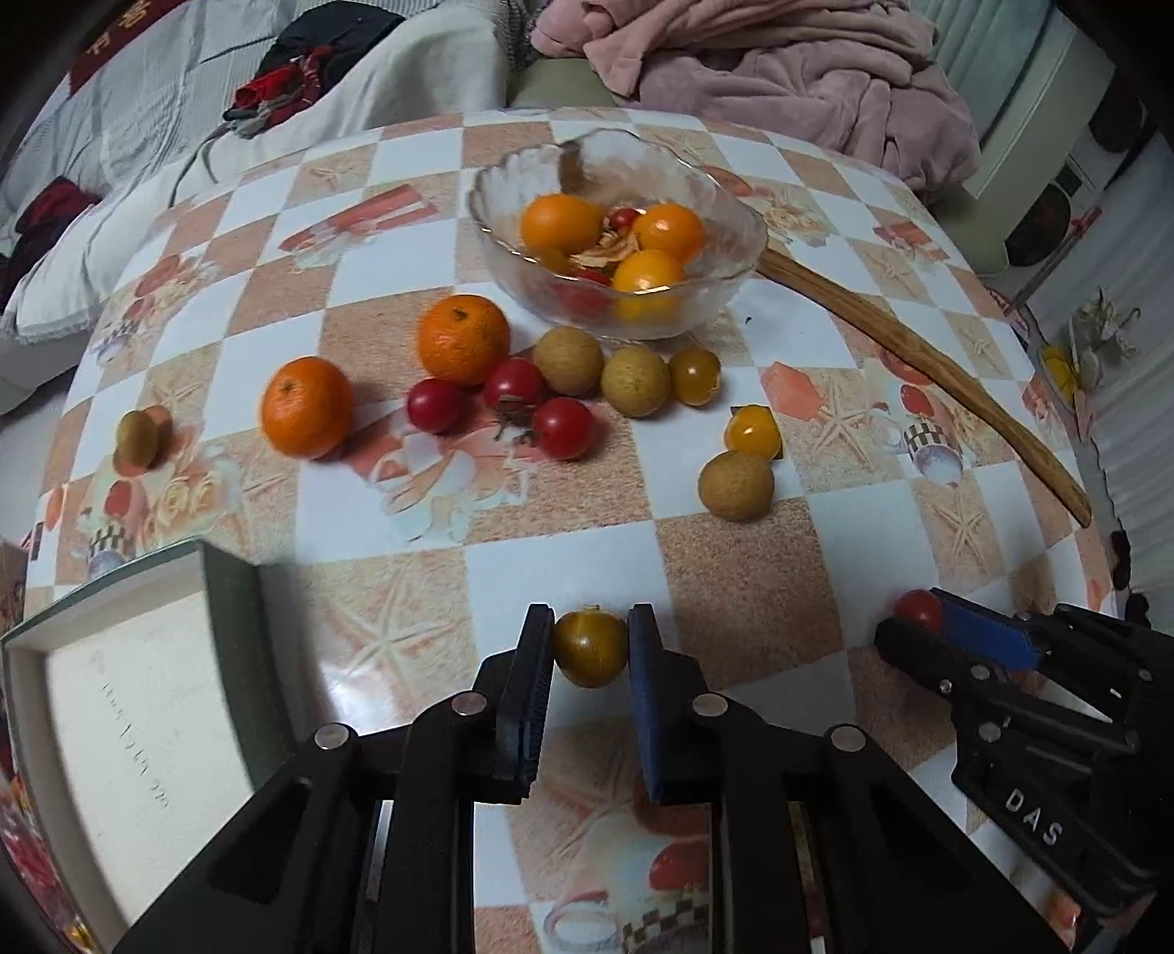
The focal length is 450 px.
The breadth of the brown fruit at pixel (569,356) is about 23 mm.
